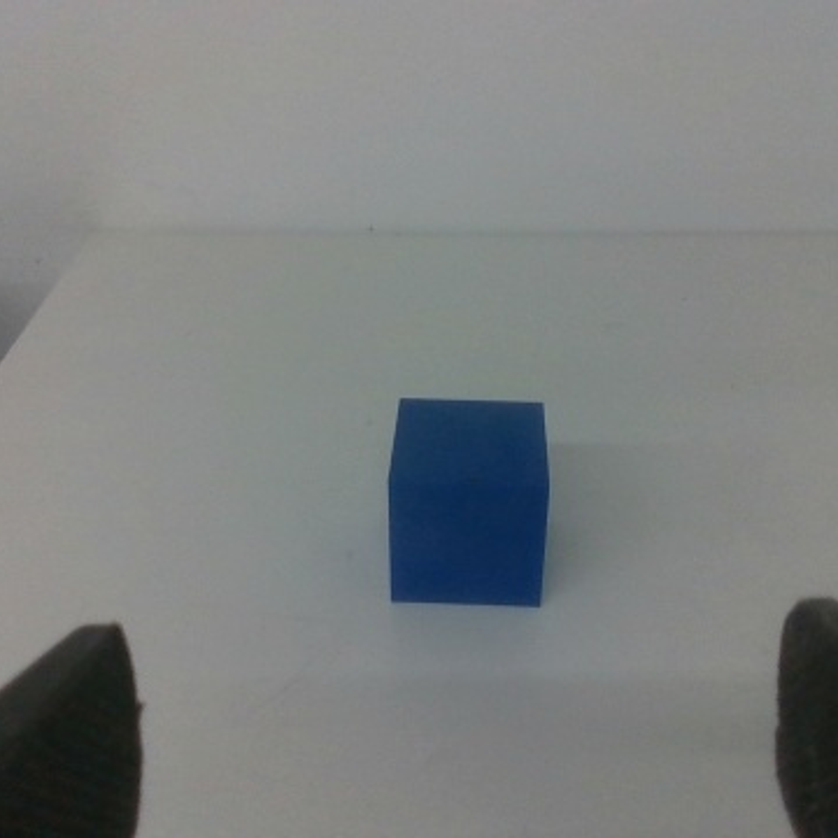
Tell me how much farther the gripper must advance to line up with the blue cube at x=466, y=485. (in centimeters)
I'd say 19.4cm.
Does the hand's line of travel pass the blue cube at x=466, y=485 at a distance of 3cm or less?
nope
